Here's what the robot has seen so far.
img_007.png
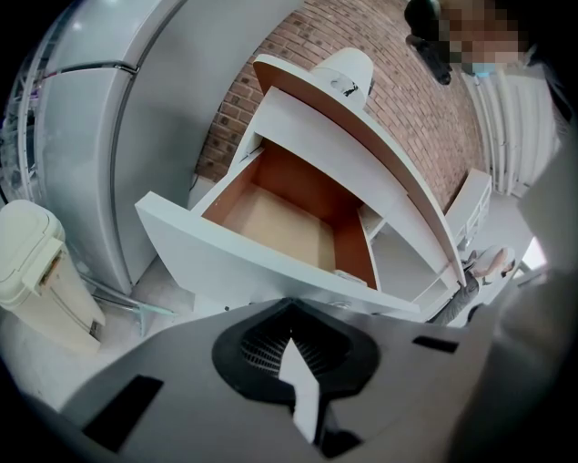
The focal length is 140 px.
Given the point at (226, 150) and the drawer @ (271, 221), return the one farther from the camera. the point at (226, 150)
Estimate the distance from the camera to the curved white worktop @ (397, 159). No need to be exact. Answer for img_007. ~16 cm
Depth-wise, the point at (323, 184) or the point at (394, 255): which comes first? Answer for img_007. the point at (323, 184)
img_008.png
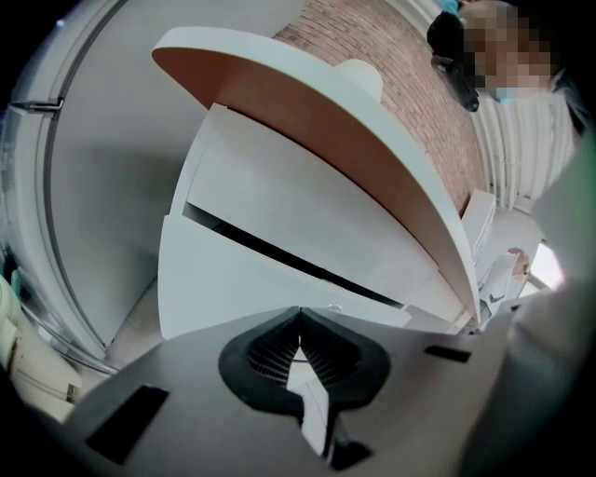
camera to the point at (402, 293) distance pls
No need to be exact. ~17 cm
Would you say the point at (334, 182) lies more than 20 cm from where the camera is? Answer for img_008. nope
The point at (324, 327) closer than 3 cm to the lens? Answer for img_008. nope
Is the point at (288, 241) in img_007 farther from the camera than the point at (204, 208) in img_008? yep
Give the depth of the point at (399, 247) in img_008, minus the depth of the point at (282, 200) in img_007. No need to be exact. -22 cm
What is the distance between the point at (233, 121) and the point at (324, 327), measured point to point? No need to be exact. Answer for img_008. ~15 cm
